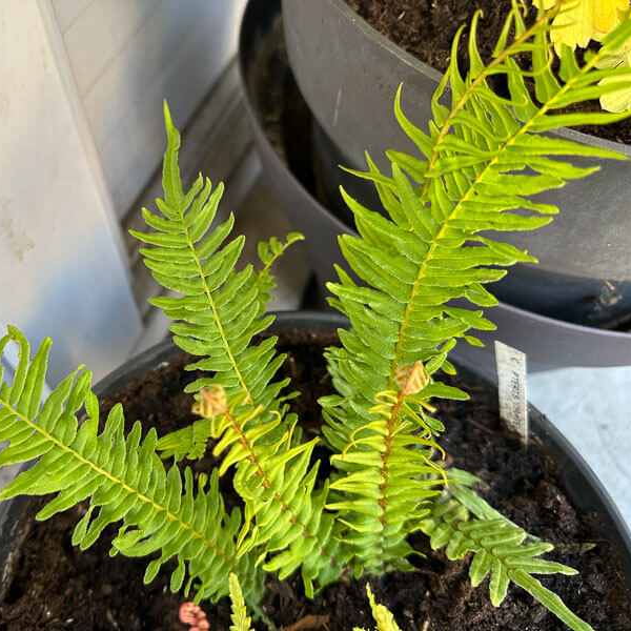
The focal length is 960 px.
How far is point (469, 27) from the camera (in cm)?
58.3
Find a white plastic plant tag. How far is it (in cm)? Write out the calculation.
Pixel: (512, 388)
Endpoints: (506, 344), (523, 444)
Span in pixels = √((523 − 506)² + (444 − 344)²) = 101 px
True span ≈ 6.6 cm
Depth = focal length × true span ÷ span in pixels = 960 × 6.6 ÷ 101 = 62.7 cm
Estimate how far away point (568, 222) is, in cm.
56.4
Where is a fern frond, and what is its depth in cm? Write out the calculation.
Pixel: (237, 371)
Endpoints: (165, 110), (308, 590)
Span in pixels = √((308 − 165)² + (590 − 110)²) = 501 px
True span ≈ 27.8 cm
Depth = focal length × true span ÷ span in pixels = 960 × 27.8 ÷ 501 = 53.3 cm
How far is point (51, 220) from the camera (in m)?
0.675
